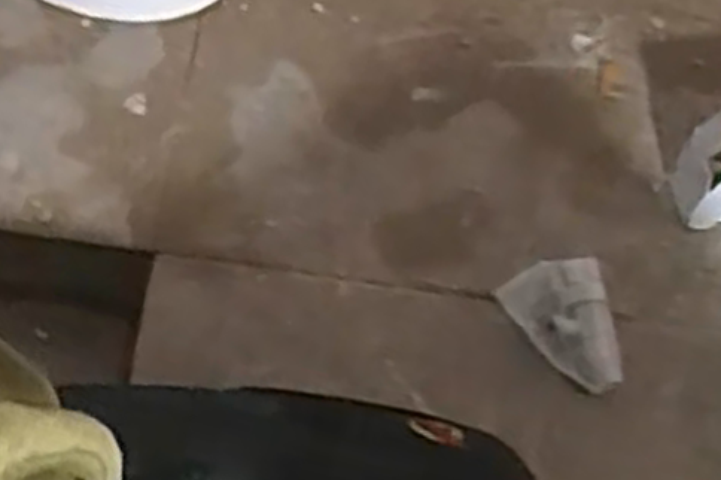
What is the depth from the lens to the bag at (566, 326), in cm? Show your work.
Edge pixels: (534, 264), (616, 386)
True span across the view ≈ 10.1 cm
Span in pixels = sqrt((616 - 534)^2 + (386 - 264)^2) = 147 px
Focal length ≈ 1130 px
Distance from the camera = focal length * true span / span in pixels = 1130 * 10.1 / 147 = 77.6 cm
